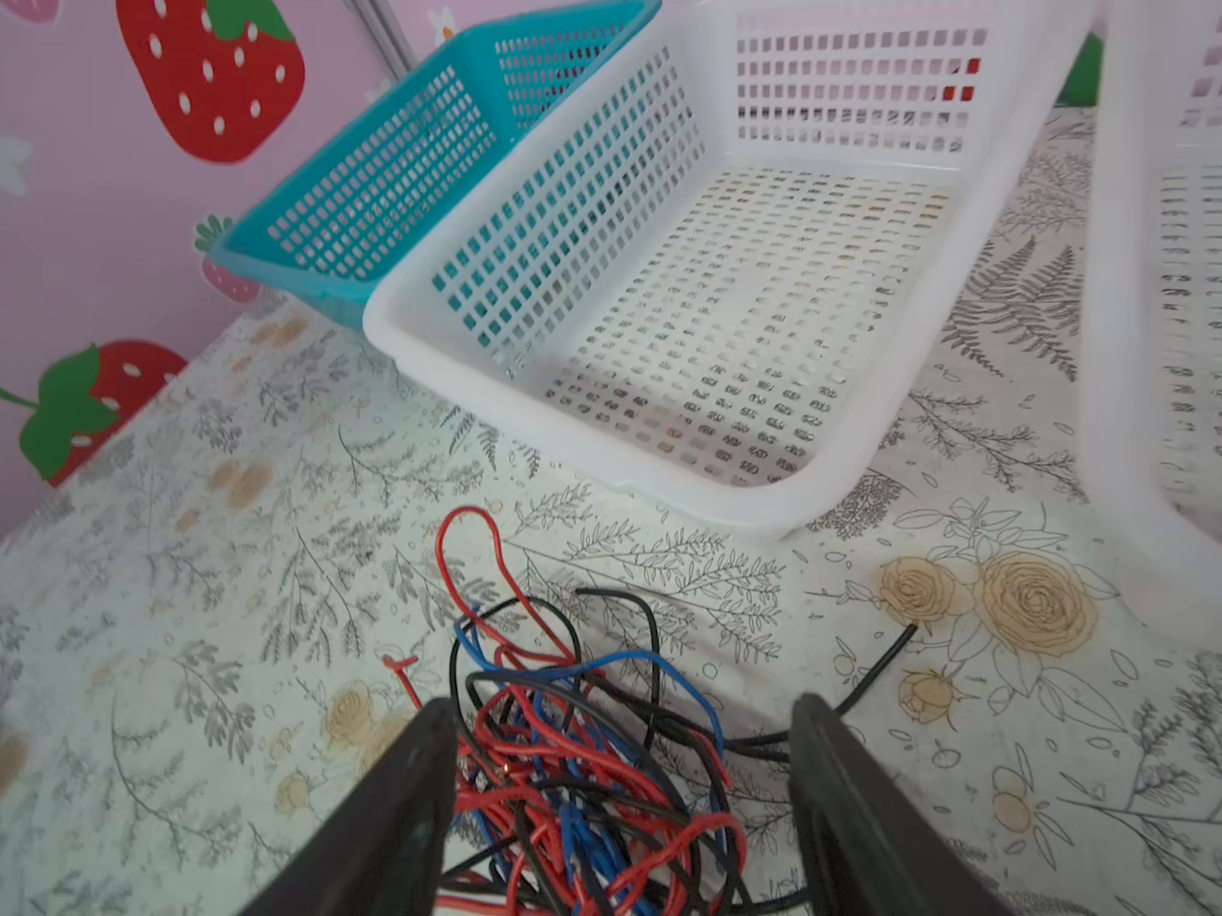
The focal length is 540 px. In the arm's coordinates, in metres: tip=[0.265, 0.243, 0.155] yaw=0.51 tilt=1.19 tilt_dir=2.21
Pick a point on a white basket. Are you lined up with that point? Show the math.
White basket: pixel (678, 299)
Spot straight below the gripper: (733, 817)
Offset right in the picture ≈ 0.002 m
Offset up in the picture ≈ 0.272 m
Picture right, in the arm's axes = (cos(yaw), sin(yaw)) = (cos(0.51), sin(0.51)) = (0.873, 0.488)
Picture up, in the arm's axes = (-sin(yaw), cos(yaw)) = (-0.488, 0.873)
Move = offset right * picture right + offset up * picture up = 0.002 * (0.873, 0.488) + 0.272 * (-0.488, 0.873) = (-0.131, 0.238) m
Goal = tip + move = (0.265, 0.243) + (-0.131, 0.238) = (0.134, 0.481) m
Distance to move = sqrt((-0.131)^2 + 0.238^2) = 0.272 m
Lined up (within 0.02 m)? 0.272 >= 0.02, so no
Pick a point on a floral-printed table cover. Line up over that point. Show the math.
Floral-printed table cover: pixel (162, 689)
Spot straight below the gripper: (733, 817)
Offset right in the picture ≈ -0.342 m
Offset up in the picture ≈ 0.078 m
Picture right, in the arm's axes = (cos(yaw), sin(yaw)) = (cos(0.51), sin(0.51)) = (0.873, 0.488)
Picture up, in the arm's axes = (-sin(yaw), cos(yaw)) = (-0.488, 0.873)
Move = offset right * picture right + offset up * picture up = -0.342 * (0.873, 0.488) + 0.078 * (-0.488, 0.873) = (-0.337, -0.099) m
Goal = tip + move = (0.265, 0.243) + (-0.337, -0.099) = (-0.072, 0.144) m
Distance to move = sqrt((-0.337)^2 + (-0.099)^2) = 0.351 m
Lined up to begin with (within 0.02 m)? 0.351 >= 0.02, so no
